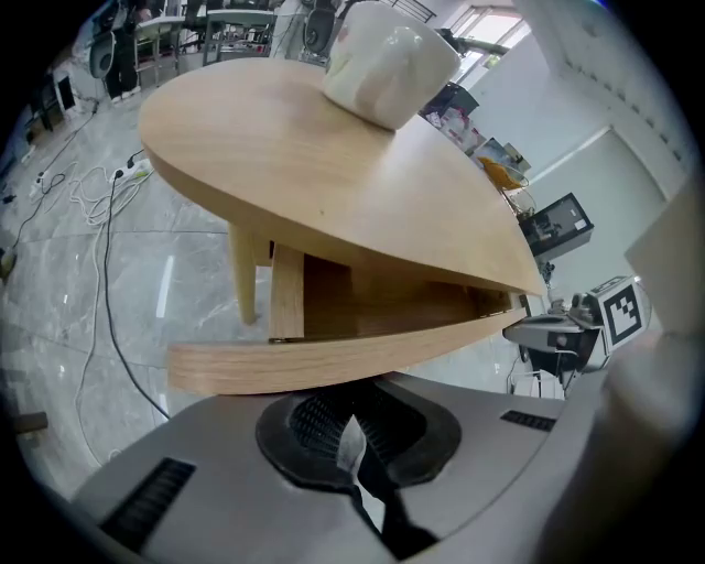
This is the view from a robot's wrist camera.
Tell me how far it is between the point at column 207, row 229 and the point at column 236, row 316.
A) 13.1 centimetres
B) 31.2 centimetres
C) 8.5 centimetres
D) 20.2 centimetres

B

Estimate, in the real 3D scene, the distance from the point at column 241, row 315 to the point at column 206, row 297.
A) 23.9 centimetres
B) 14.6 centimetres

B

Check: the point at column 451, row 137 nearer than 120 centimetres to camera?
A) Yes
B) No

B

